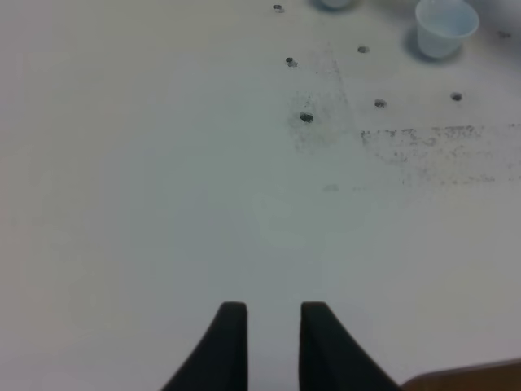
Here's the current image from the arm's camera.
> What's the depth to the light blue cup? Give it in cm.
46.1 centimeters
